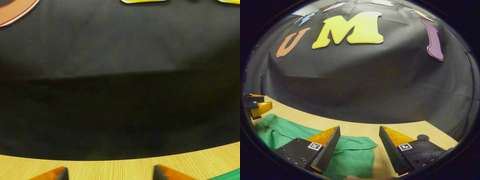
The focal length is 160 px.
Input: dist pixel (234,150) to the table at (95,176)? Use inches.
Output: 11.1 inches
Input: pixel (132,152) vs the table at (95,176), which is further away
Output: pixel (132,152)
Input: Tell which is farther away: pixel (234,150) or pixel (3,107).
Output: pixel (3,107)
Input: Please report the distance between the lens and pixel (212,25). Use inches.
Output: 10.0 inches
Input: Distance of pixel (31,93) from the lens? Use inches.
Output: 11.6 inches
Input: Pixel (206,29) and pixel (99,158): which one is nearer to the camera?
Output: pixel (206,29)
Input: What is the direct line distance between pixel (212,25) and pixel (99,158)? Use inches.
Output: 16.0 inches
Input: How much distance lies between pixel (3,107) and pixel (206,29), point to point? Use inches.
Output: 19.5 inches
